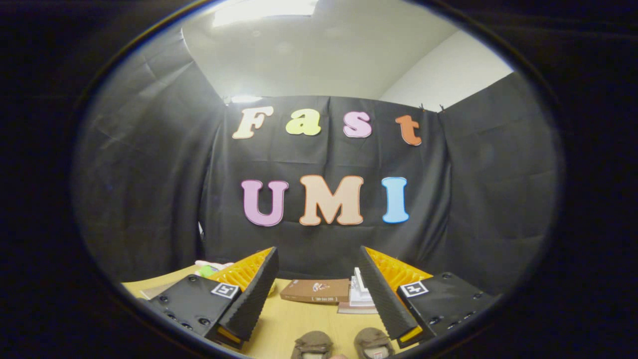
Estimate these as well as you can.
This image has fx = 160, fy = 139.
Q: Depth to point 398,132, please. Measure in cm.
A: 101
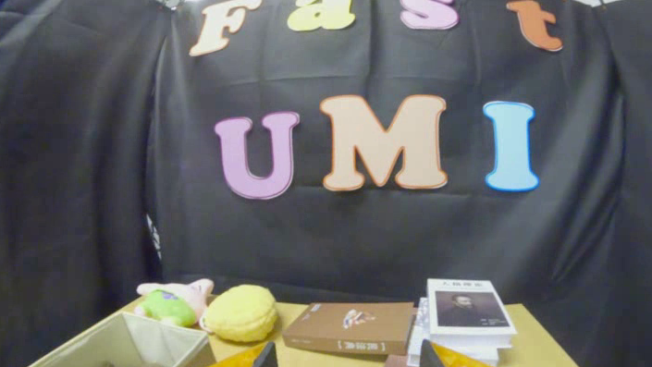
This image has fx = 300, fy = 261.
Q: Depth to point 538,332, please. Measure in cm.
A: 48
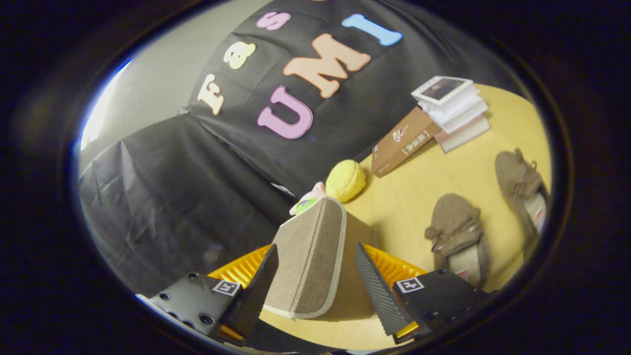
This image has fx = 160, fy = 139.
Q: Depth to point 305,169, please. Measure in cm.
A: 106
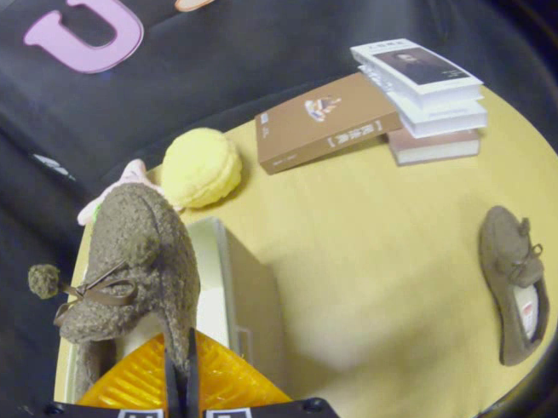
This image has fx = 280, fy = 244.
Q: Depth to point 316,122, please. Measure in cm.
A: 49
